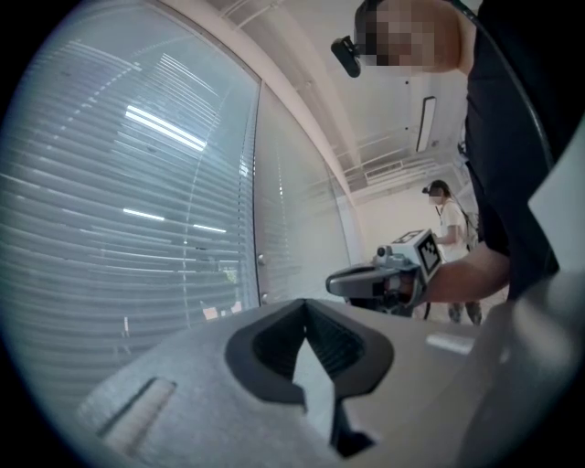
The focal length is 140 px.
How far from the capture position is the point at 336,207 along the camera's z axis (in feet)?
4.333

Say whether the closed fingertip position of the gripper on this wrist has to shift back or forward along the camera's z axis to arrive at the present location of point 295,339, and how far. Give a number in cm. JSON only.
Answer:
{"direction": "back", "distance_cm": 2.4}

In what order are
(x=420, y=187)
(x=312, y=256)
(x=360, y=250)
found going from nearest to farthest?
(x=312, y=256) → (x=360, y=250) → (x=420, y=187)

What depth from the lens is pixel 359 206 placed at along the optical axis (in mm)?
3245

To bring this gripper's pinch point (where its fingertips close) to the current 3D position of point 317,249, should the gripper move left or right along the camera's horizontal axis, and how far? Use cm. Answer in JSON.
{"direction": "right", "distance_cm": 10.2}

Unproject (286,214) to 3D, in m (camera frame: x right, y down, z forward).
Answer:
(-0.036, -0.068, 0.532)

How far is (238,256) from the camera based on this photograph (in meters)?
0.316

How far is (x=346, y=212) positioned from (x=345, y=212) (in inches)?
3.47

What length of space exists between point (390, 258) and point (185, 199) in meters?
0.401

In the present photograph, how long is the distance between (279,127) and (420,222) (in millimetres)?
3313

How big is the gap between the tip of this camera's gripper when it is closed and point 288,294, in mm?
338

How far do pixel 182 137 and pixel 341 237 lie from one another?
1.174 meters

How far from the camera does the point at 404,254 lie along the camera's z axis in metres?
0.182

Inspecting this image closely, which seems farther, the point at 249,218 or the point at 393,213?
the point at 393,213

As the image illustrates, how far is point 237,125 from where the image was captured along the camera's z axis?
401 mm

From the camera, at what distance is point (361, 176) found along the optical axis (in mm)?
3125

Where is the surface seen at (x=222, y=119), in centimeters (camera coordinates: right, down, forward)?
(-23.9, -36.8, 34.5)

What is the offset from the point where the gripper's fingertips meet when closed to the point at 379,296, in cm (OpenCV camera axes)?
(10.9, 3.7, 5.5)

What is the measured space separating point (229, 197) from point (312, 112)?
2.379 m

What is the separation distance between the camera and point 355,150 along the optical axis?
251.6 cm

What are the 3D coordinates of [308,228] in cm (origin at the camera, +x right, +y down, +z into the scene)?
(6.1, -1.8, 66.5)

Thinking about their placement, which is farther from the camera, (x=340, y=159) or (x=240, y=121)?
(x=340, y=159)

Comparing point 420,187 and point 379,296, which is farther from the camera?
point 420,187

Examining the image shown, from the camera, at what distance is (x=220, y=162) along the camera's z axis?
0.327 metres

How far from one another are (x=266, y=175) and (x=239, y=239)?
0.275 m

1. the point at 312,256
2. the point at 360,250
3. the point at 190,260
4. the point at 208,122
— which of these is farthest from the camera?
the point at 360,250

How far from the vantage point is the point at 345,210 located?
68.65 inches
